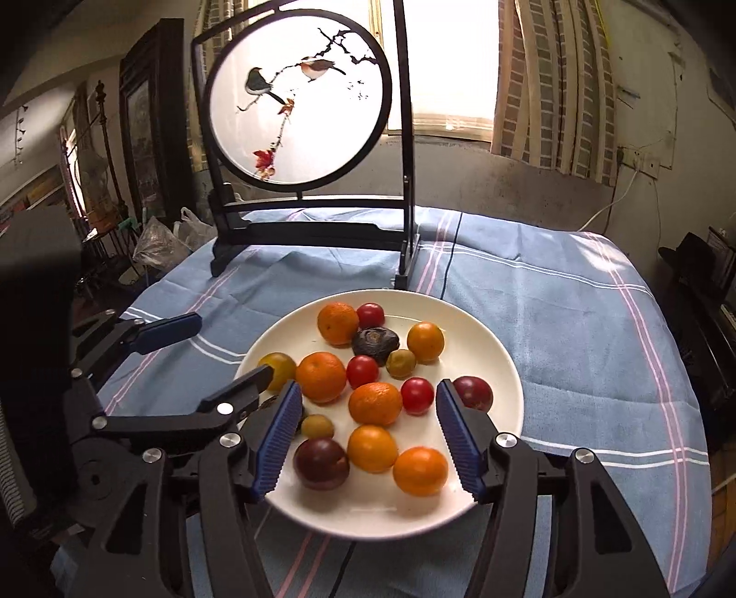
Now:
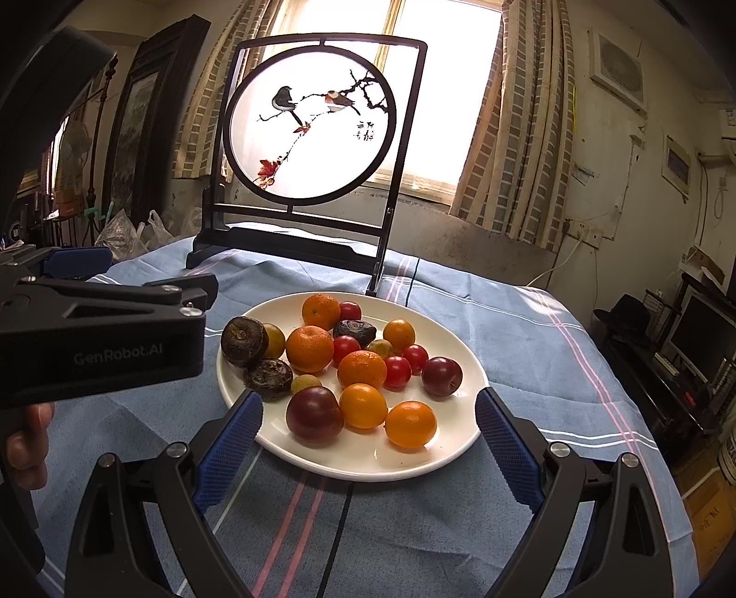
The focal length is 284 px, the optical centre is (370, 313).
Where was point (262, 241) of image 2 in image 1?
[282, 233]
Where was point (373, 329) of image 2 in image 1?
[395, 339]
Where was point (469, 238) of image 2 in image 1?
[518, 176]
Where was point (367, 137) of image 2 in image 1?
[361, 97]
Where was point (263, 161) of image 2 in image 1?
[257, 152]
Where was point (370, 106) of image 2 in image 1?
[355, 61]
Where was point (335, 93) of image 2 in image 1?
[310, 59]
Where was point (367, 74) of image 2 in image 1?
[340, 27]
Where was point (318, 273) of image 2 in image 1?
[347, 255]
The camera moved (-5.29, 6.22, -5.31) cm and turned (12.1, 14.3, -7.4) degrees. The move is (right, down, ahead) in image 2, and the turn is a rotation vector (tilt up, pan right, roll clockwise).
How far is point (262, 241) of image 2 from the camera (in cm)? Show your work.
Same point in image 1: (282, 233)
Lens distortion: too large to triangulate
Depth by eye ≈ 47.8 cm
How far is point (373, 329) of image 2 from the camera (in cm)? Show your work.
Same point in image 1: (395, 339)
Lens distortion: small
Without the rotation = (395, 339) rotated by (-12.1, -14.3, 7.4) degrees = (315, 401)
Shift in y = 401 − 329 = 72 px
Pixels from centre = 401 − 313 = 88 px
Depth = (focal length × move down − pixels from centre × move ahead) / shift = (284 × 6.22 − 88 × (-5.31)) / 72 = (1766.48 − (-467.28)) / 72 = 2233.76 / 72 = 31.0 cm
